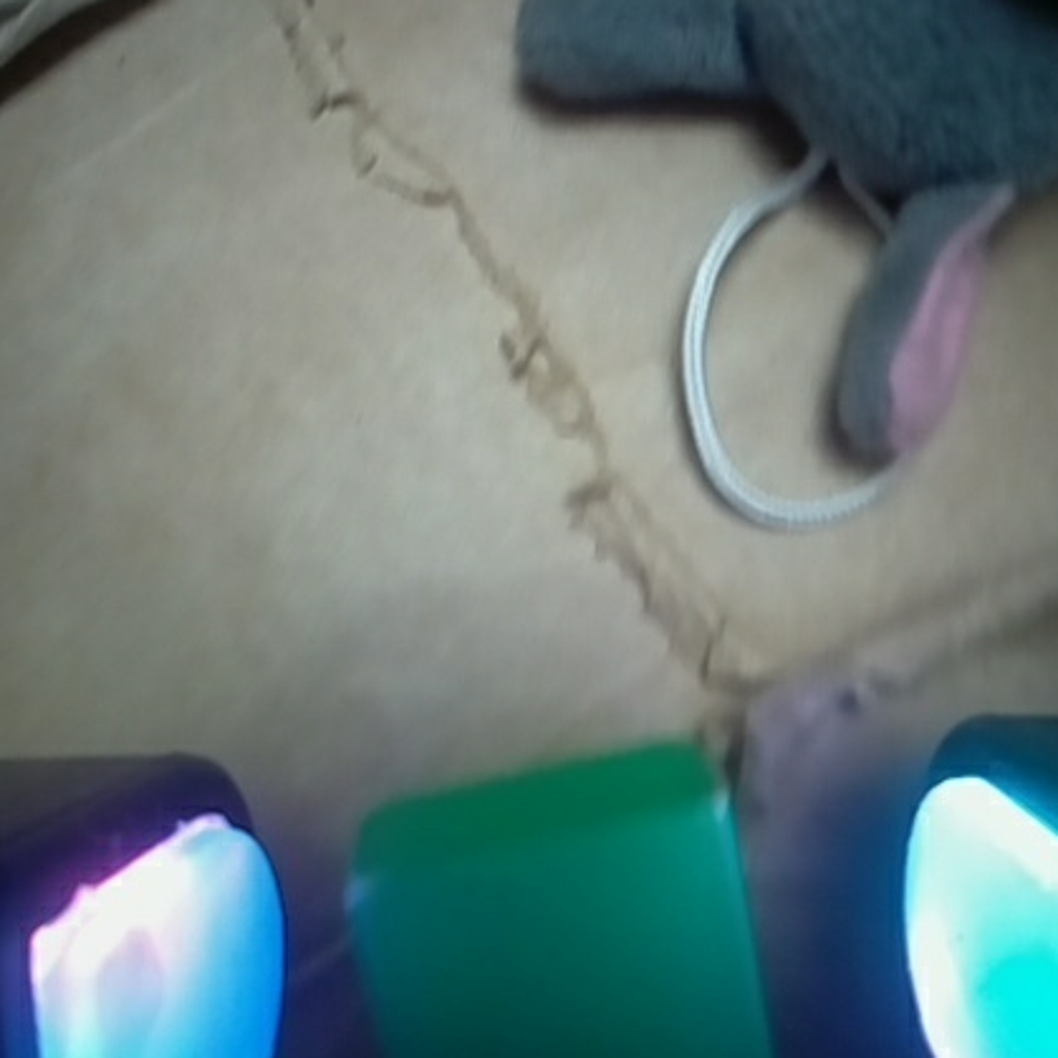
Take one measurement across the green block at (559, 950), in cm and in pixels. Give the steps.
Real span: about 3.0 cm
Opposite edges: (366, 983), (747, 919)
Span in pixels = sqrt((747 - 366)^2 + (983 - 919)^2) = 386 px
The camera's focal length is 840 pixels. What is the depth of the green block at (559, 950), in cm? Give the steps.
Distance = focal length * real span / span in pixels = 840 * 3.0 / 386 = 6.5 cm
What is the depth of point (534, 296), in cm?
9.0
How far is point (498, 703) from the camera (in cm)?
8.6
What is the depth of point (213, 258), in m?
0.091
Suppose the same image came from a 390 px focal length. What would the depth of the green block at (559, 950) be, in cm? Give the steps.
Distance = focal length * real span / span in pixels = 390 * 3.0 / 386 = 3.0 cm
